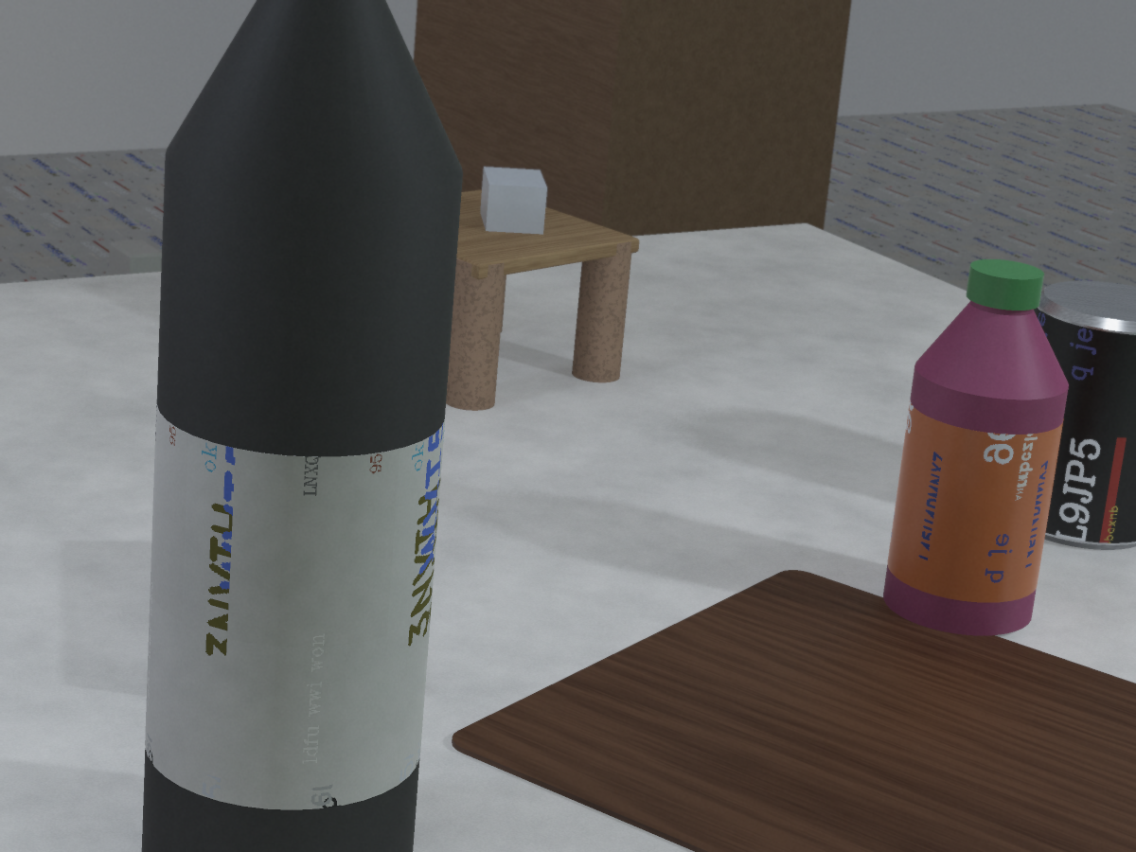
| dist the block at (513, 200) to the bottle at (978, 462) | 0.366m |
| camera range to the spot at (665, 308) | 1.463m |
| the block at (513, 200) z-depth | 1.286m |
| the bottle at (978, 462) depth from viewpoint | 1.006m |
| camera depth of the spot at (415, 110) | 0.716m |
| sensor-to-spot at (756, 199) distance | 4.120m |
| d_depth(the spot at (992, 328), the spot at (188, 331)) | 0.282m |
